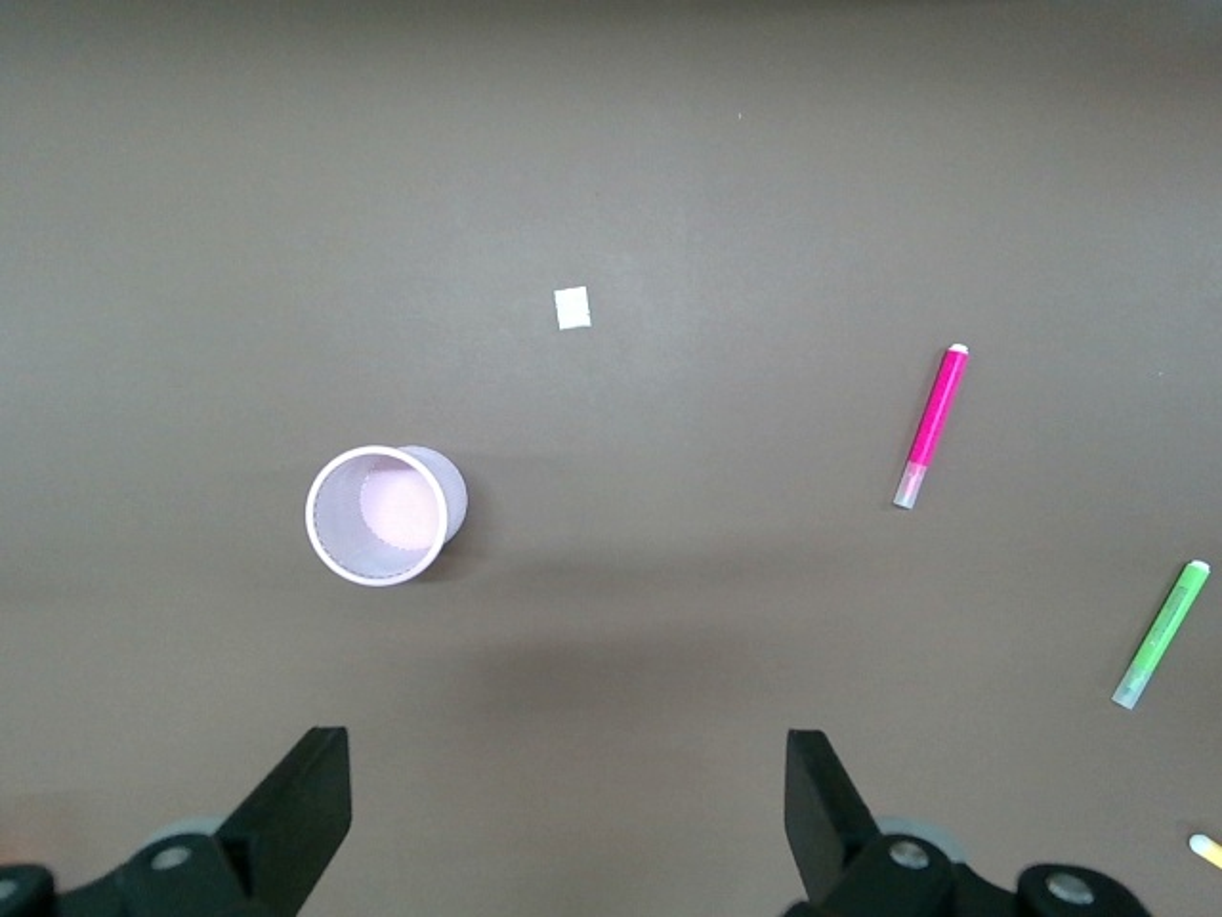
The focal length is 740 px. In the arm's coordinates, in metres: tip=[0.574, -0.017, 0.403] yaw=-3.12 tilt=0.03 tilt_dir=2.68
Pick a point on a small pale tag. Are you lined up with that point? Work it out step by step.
Small pale tag: at (573, 308)
Spot straight below the gripper: (591, 494)
Error right in the picture ≈ -0.010 m
Error up in the picture ≈ 0.142 m
Picture right, in the arm's axes = (cos(yaw), sin(yaw)) = (cos(-3.12), sin(-3.12)) = (-1.000, -0.022)
Picture up, in the arm's axes = (-sin(yaw), cos(yaw)) = (0.022, -1.000)
Move = error right · picture right + error up · picture up = -0.010 · (-1.000, -0.022) + 0.142 · (0.022, -1.000) = (0.013, -0.142) m
Target = tip + move = (0.574, -0.017) + (0.013, -0.142) = (0.587, -0.159) m
Distance to move = √(0.013² + (-0.142)²) = 0.143 m
Lined up (within 0.02 m)? 0.143 ≥ 0.02, so no
